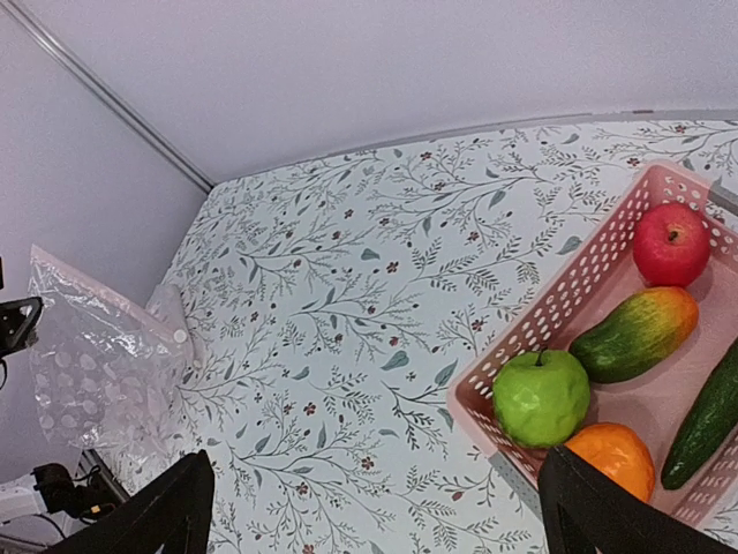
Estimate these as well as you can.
What is the fingertip distance to the green apple? A rough figure will do. 20cm.
How far left or right should I steer the arm to line up with the pink basket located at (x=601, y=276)? A rough figure will do. Right: 22cm.
The pink basket is how far from the camera? A rough figure will do. 33cm.
